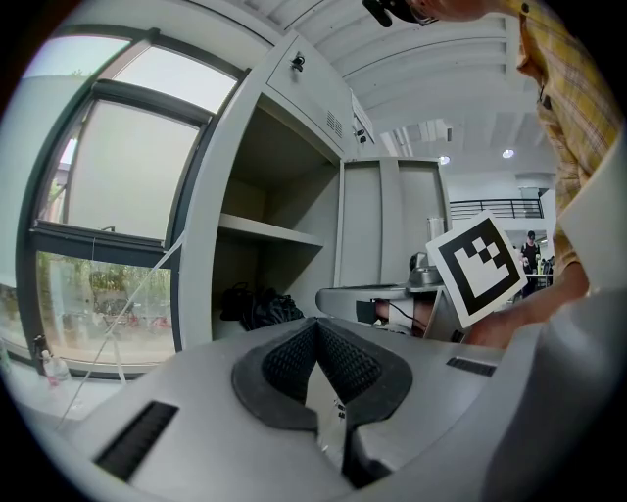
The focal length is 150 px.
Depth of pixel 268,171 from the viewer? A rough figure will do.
Estimated at 0.45 m.
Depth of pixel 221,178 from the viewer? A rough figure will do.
Estimated at 0.15 m.
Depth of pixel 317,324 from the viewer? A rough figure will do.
Estimated at 0.10 m.
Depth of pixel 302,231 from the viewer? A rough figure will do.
Estimated at 0.45 m.
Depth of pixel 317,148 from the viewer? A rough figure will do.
Estimated at 0.31 m.
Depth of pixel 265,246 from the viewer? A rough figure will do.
Estimated at 0.58 m.
